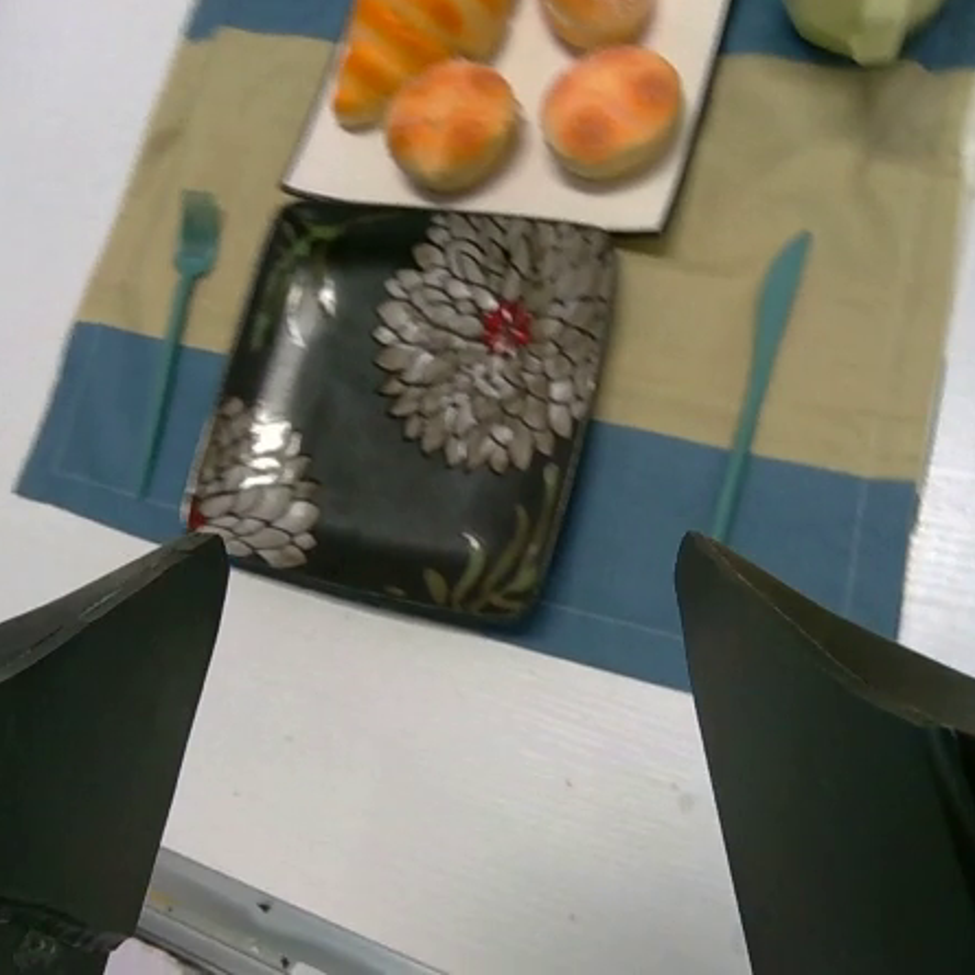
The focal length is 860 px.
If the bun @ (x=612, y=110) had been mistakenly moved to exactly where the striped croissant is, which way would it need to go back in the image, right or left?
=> right
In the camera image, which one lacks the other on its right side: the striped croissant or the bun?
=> the bun
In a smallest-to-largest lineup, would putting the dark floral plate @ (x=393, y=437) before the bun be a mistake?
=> yes
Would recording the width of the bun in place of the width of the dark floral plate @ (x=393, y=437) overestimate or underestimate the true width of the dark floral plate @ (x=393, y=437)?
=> underestimate
